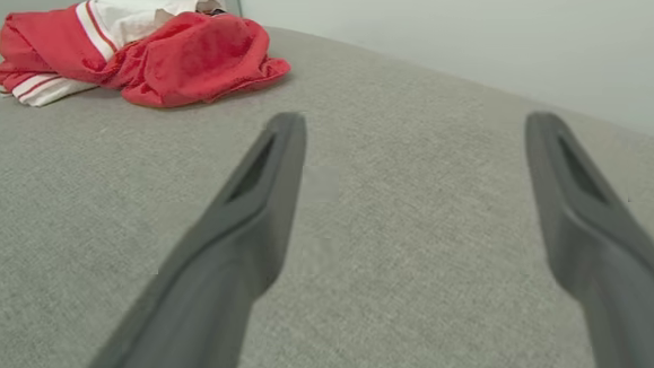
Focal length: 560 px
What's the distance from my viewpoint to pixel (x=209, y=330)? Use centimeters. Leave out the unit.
8
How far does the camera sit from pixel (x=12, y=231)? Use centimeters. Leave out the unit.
35
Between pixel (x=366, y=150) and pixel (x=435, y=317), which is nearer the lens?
pixel (x=435, y=317)
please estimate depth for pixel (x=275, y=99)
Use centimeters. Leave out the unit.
46
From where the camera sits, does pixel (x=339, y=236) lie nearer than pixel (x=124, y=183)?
yes
